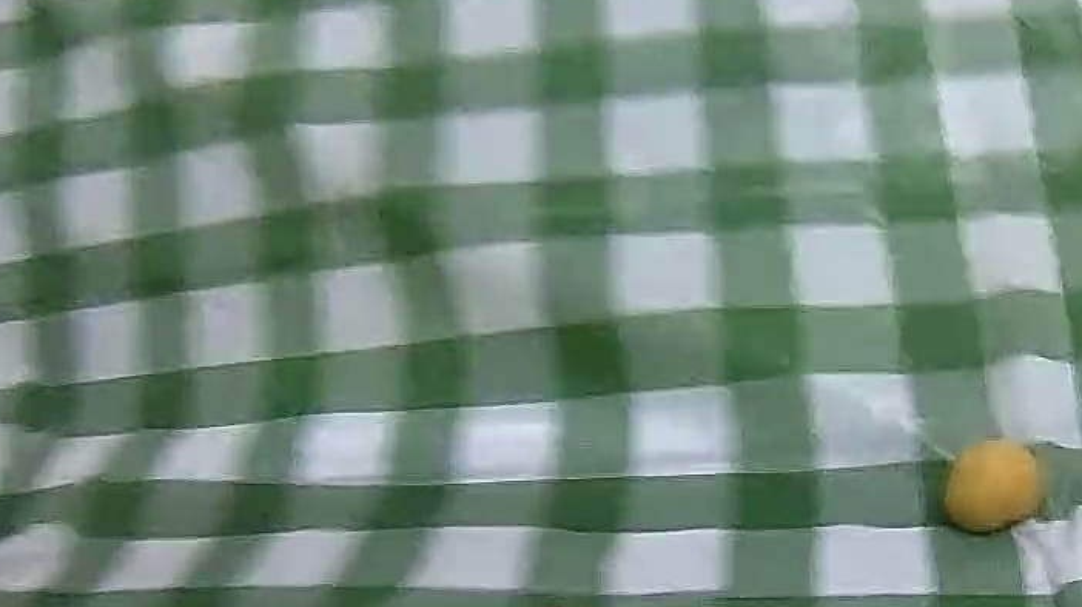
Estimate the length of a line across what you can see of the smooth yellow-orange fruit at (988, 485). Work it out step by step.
Actual size ~ 2.9 cm
Endpoints: (945, 485), (1041, 485)
Size in the image = 1041 - 945 = 96 px
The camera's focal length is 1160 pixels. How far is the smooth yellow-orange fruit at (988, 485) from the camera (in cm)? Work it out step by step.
Distance from the camera = focal length * actual size / size in the image = 1160 * 2.9 / 96 = 35.0 cm
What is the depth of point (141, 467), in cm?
41.5
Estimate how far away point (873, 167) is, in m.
0.405
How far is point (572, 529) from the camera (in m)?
0.366
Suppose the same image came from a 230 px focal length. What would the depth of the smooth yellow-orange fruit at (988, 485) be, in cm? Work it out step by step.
Distance from the camera = focal length * actual size / size in the image = 230 * 2.9 / 96 = 6.9 cm
